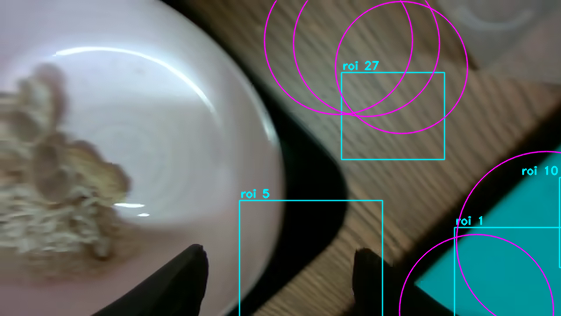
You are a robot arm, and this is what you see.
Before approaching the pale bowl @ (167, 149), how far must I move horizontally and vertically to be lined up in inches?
Jog 1.9 inches left and 0.9 inches up.
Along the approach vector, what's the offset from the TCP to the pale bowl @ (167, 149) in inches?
1.6 inches ahead.
